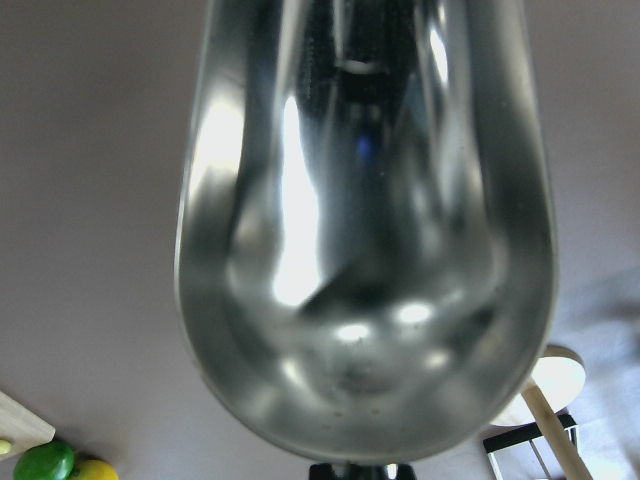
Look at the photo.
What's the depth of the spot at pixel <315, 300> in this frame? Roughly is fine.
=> Looks like 199 millimetres.
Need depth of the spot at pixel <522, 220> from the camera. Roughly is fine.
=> The depth is 213 millimetres.
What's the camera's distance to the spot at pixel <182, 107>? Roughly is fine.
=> About 336 millimetres from the camera.
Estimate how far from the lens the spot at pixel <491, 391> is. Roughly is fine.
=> Depth: 168 millimetres.
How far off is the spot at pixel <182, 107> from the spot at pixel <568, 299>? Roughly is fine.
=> The distance is about 446 millimetres.
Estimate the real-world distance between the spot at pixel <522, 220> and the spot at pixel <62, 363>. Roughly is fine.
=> Looks like 462 millimetres.
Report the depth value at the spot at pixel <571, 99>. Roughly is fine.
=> About 371 millimetres from the camera.
